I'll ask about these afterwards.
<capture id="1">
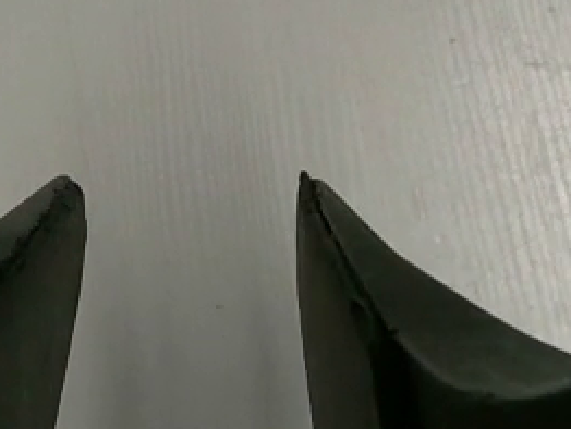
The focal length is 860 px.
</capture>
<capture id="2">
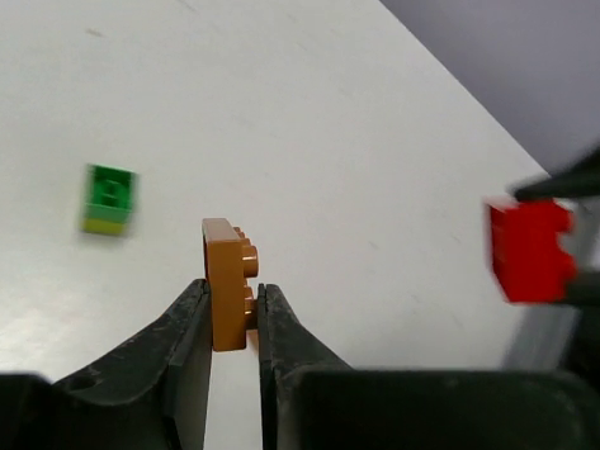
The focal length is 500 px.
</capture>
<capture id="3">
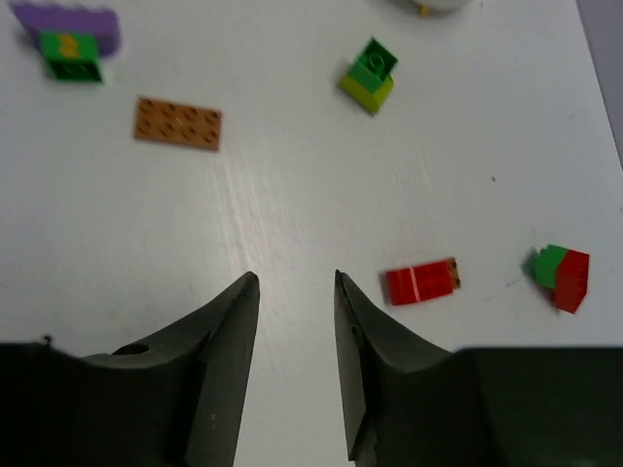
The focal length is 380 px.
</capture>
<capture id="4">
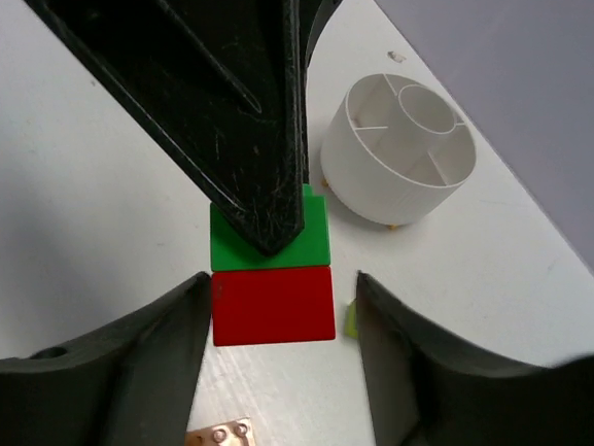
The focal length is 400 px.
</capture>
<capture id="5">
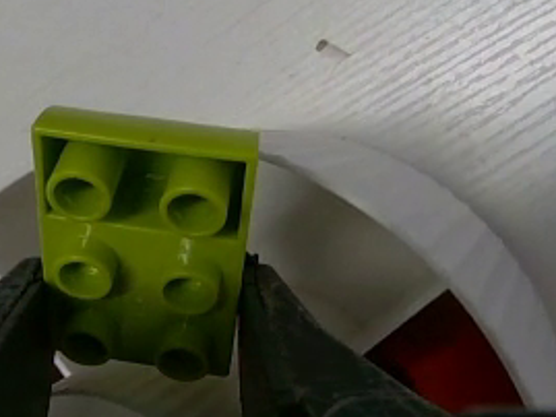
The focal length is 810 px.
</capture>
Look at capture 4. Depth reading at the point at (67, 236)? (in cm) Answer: approximately 33.7 cm
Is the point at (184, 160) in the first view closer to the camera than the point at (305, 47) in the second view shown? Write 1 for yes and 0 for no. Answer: 1
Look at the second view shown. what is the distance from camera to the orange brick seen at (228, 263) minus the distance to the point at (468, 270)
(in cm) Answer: approximately -39.5 cm
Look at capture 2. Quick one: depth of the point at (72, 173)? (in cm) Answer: approximately 35.9 cm
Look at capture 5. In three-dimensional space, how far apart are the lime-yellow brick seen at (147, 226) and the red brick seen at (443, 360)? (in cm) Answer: approximately 5.8 cm
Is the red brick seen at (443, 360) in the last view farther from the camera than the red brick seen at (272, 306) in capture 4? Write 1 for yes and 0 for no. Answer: 1
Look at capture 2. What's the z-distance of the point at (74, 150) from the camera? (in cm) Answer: approximately 36.7 cm
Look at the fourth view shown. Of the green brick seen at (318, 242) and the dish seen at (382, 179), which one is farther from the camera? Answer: the dish
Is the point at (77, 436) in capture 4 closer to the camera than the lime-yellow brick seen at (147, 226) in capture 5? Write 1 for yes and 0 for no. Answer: 1
